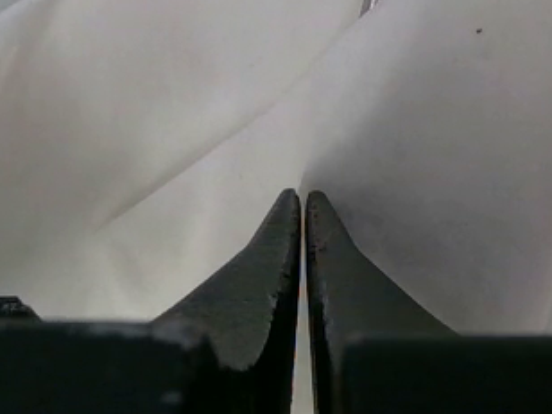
How far apart are the spot at pixel (244, 226) and the spot at pixel (300, 246) in real space, point to point? I need it in inches. Number only. 1.4
Is the spot at pixel (388, 323) in excess of 2in from the lens? Yep.
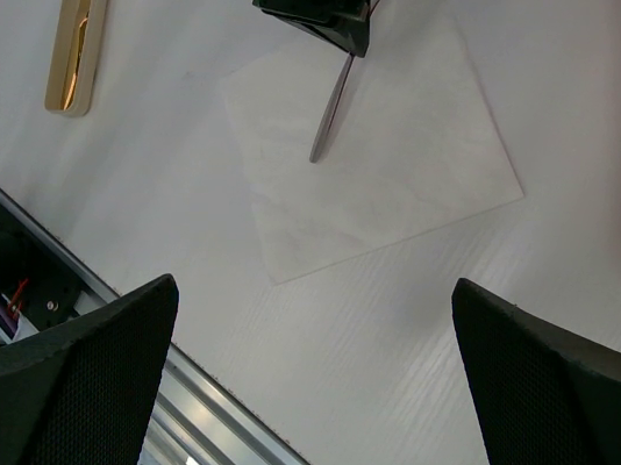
How far apart are the spot at pixel (128, 337) and the spot at pixel (262, 76) in real space, point to point? I need it in inches. Number only. 12.9
Is the spot at pixel (0, 335) in excess of 39in from the lens? Nope.
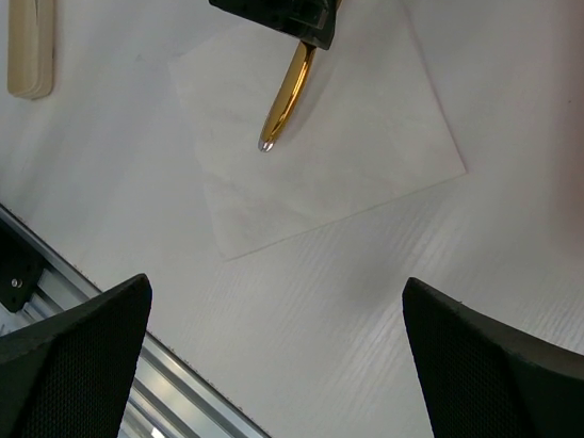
How far apart are the spot at pixel (205, 357) and the spot at pixel (204, 142) in real space, point to point? I need it in inches. Number only. 7.4
Is the spot at pixel (333, 73) in excess of 5in from the lens? Yep.
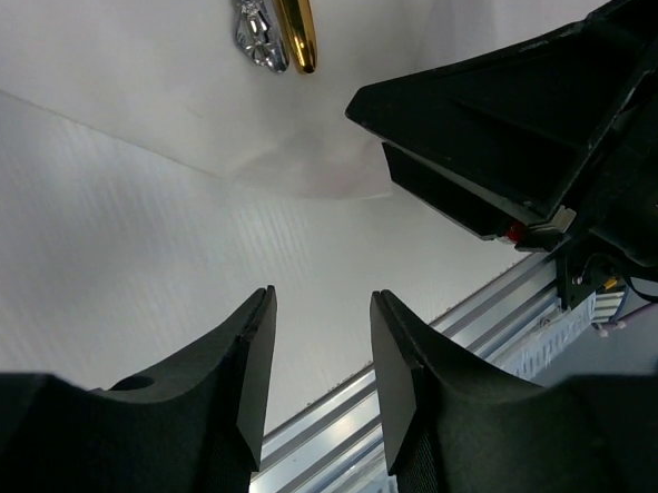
How far apart are the spot at pixel (121, 58) and the spot at pixel (11, 338) in real space, point to point? I need it in inches. Number only. 4.9
Is the spot at pixel (65, 356) in excess of 3.2in from the lens? Yep.
